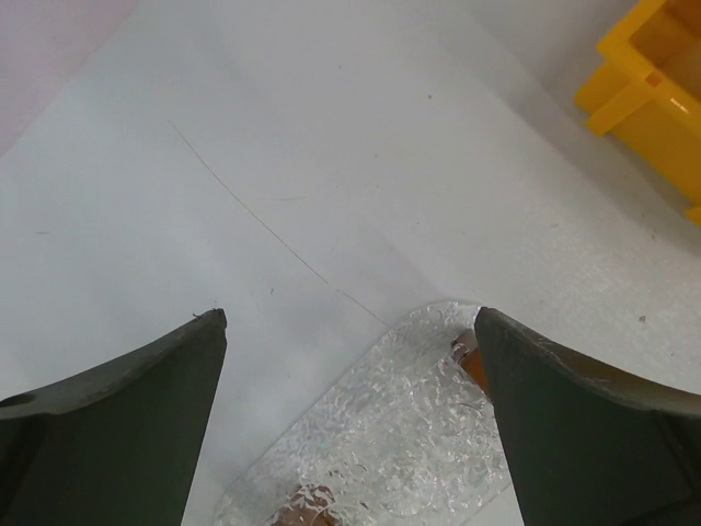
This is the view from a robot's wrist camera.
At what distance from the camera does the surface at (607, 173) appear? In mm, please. 299
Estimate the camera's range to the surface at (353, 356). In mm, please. 320
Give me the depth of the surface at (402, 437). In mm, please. 312
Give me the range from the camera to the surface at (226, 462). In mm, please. 332
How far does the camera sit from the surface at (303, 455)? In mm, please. 323
